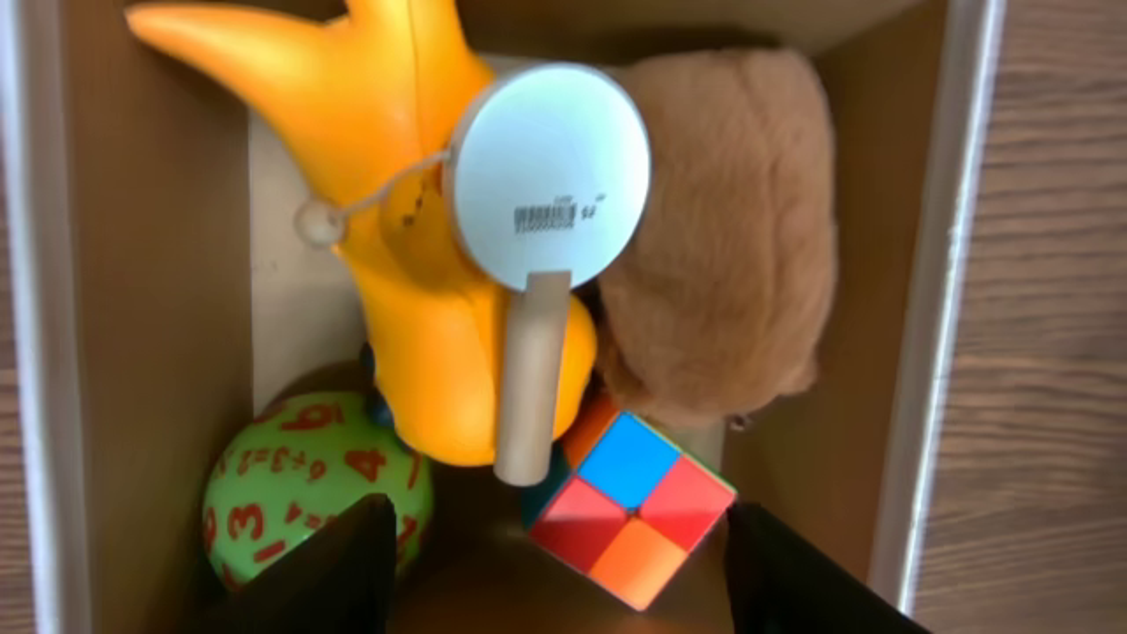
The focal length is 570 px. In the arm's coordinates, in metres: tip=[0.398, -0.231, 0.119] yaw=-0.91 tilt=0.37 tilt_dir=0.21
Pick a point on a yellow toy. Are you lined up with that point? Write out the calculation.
Yellow toy: pixel (361, 85)
Spot straight below the gripper: (534, 447)
Gap right in the image: about -0.037 m
Gap up in the image: about 0.081 m
Image right, in the arm's axes = (cos(yaw), sin(yaw)) = (cos(-0.91), sin(-0.91)) = (0.614, -0.790)
Image up, in the arm's axes = (-sin(yaw), cos(yaw)) = (0.790, 0.614)
Move = gap right * image right + gap up * image up = -0.037 * (0.614, -0.790) + 0.081 * (0.790, 0.614) = (0.041, 0.079) m
Target = tip + move = (0.398, -0.231) + (0.041, 0.079) = (0.439, -0.152) m
Distance to move = sqrt(0.041^2 + 0.079^2) = 0.089 m
Lined up (within 0.02 m)? 0.089 >= 0.02, so no
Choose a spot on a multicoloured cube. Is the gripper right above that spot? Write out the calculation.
Multicoloured cube: pixel (627, 502)
Spot straight below the gripper: (534, 447)
Gap right in the image: about 0.033 m
Gap up in the image: about -0.032 m
Image right, in the arm's axes = (cos(yaw), sin(yaw)) = (cos(-0.91), sin(-0.91)) = (0.614, -0.790)
Image up, in the arm's axes = (-sin(yaw), cos(yaw)) = (0.790, 0.614)
Move = gap right * image right + gap up * image up = 0.033 * (0.614, -0.790) + (-0.032) * (0.790, 0.614) = (-0.005, -0.046) m
Target = tip + move = (0.398, -0.231) + (-0.005, -0.046) = (0.393, -0.277) m
Distance to move = sqrt((-0.005)^2 + (-0.046)^2) = 0.046 m
Lined up (within 0.02 m)? 0.046 >= 0.02, so no
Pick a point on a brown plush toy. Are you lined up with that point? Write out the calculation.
Brown plush toy: pixel (722, 275)
Spot straight below the gripper: (534, 447)
Gap right in the image: about 0.044 m
Gap up in the image: about 0.039 m
Image right, in the arm's axes = (cos(yaw), sin(yaw)) = (cos(-0.91), sin(-0.91)) = (0.614, -0.790)
Image up, in the arm's axes = (-sin(yaw), cos(yaw)) = (0.790, 0.614)
Move = gap right * image right + gap up * image up = 0.044 * (0.614, -0.790) + 0.039 * (0.790, 0.614) = (0.058, -0.011) m
Target = tip + move = (0.398, -0.231) + (0.058, -0.011) = (0.456, -0.242) m
Distance to move = sqrt(0.058^2 + (-0.011)^2) = 0.059 m
Lined up (within 0.02 m)? 0.059 >= 0.02, so no
